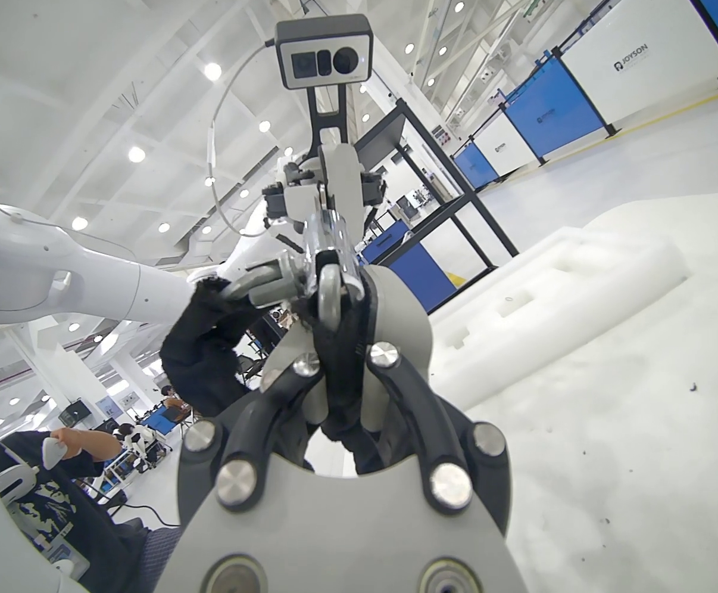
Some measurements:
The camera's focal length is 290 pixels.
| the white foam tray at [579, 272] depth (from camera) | 33.7 cm |
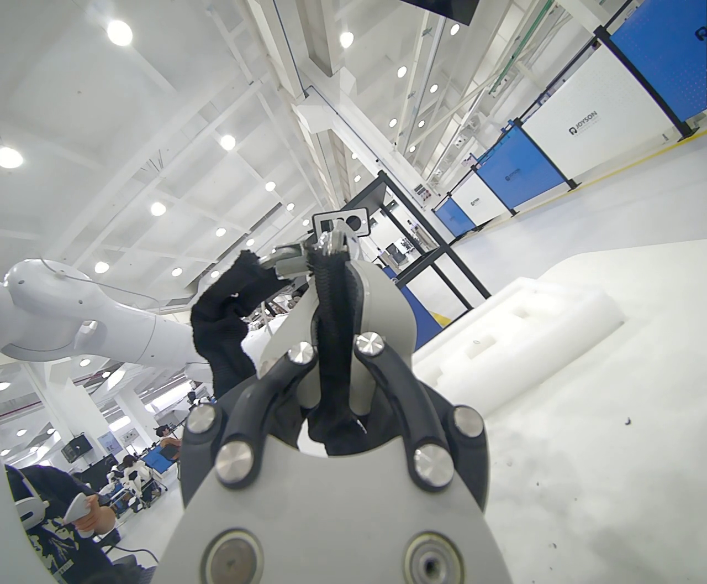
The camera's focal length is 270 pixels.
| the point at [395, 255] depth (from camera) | 510.8 cm |
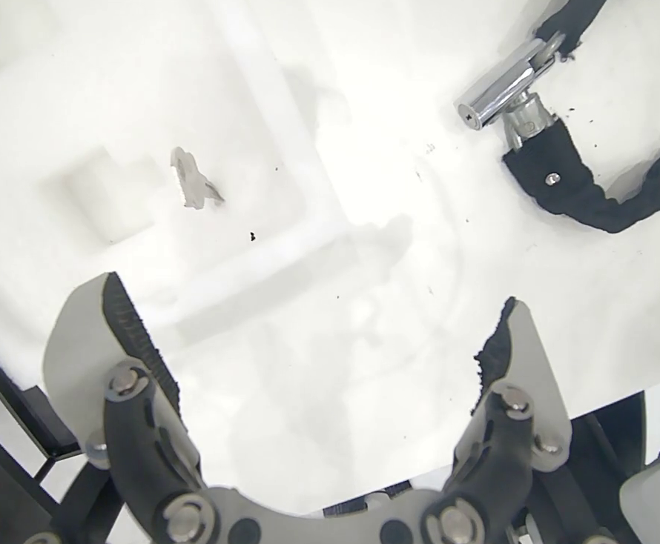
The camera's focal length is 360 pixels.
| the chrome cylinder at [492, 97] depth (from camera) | 18.1 cm |
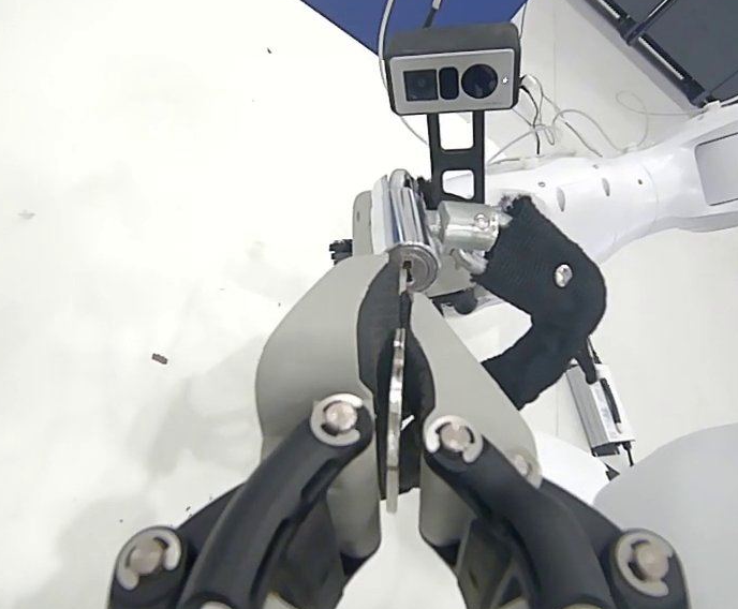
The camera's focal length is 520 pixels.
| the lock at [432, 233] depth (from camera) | 15.5 cm |
